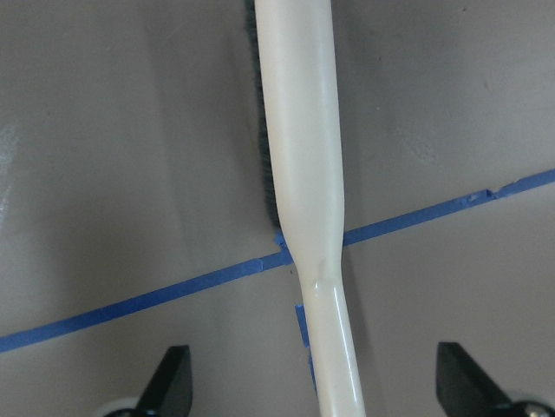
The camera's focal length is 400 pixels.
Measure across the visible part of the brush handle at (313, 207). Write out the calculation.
Real size ~ 3.5 cm
Edge pixels: (278, 211), (343, 205)
Size in the image = sqrt((343 - 278)**2 + (211 - 205)**2) = 65 px
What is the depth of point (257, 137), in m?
0.256
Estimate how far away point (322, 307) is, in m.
0.218
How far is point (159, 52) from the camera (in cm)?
23.6
